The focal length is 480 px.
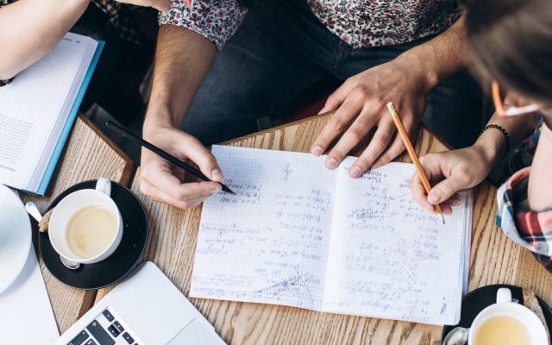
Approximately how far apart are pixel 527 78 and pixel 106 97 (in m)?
1.12

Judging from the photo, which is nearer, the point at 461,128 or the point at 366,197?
the point at 366,197

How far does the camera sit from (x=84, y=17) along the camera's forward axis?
1179mm

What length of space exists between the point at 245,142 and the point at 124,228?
0.84 ft

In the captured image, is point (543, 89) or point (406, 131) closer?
point (543, 89)

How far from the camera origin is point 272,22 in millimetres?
1224

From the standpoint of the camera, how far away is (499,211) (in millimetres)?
796

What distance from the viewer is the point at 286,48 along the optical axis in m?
1.22

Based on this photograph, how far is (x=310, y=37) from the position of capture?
121cm

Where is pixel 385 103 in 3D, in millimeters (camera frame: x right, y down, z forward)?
(208, -131, 908)

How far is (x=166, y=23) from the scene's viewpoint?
1006 mm

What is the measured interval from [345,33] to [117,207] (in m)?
0.67

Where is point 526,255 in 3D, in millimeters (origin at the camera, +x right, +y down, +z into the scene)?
(415, 138, 795)

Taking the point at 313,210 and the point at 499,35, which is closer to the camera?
the point at 499,35

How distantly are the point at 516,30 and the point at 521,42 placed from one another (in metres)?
0.01

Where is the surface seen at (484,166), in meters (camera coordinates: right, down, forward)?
(0.36, -0.01, 0.82)

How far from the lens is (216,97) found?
1.20 m

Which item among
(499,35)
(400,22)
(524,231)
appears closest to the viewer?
(499,35)

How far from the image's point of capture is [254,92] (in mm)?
1201

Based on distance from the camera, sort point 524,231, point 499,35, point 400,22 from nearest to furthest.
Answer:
point 499,35, point 524,231, point 400,22

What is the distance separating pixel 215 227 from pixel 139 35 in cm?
76

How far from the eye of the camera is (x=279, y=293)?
80 cm

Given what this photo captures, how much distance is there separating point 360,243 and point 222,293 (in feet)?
0.81
